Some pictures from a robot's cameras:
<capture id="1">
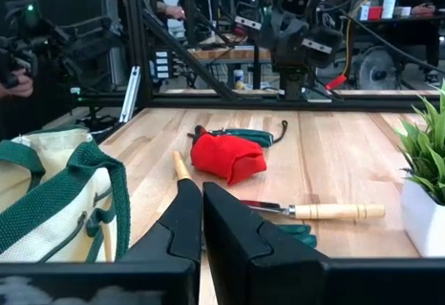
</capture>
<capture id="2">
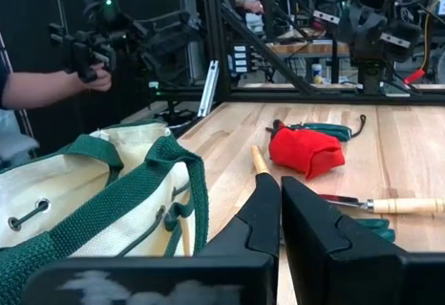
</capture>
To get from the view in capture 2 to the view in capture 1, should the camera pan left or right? right
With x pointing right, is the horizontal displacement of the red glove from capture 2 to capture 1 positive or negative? negative
